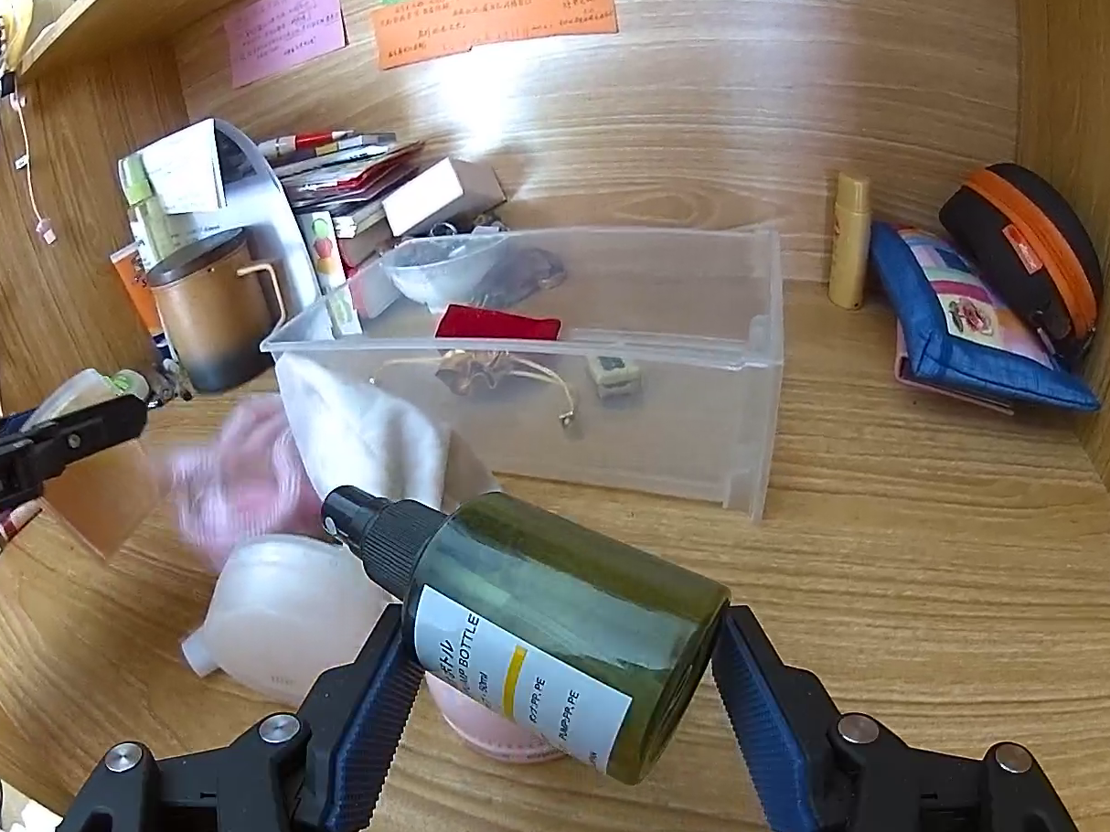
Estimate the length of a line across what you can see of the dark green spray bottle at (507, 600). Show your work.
True span ≈ 3.7 cm
Edge pixels: (464, 691), (549, 513)
Span in pixels = sqrt((549 - 464)^2 + (691 - 513)^2) = 197 px
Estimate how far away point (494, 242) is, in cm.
35.5
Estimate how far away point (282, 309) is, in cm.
38.2
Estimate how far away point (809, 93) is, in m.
0.317
